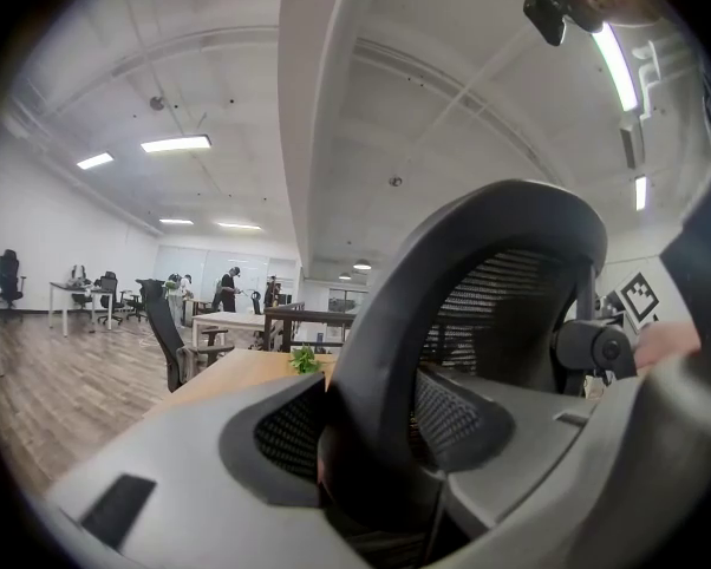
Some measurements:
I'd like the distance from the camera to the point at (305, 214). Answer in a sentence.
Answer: I'd say 207 centimeters.
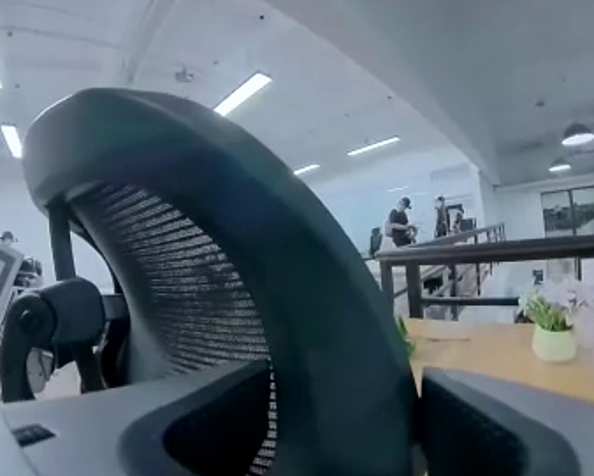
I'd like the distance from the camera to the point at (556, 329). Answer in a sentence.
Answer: I'd say 40 centimeters.
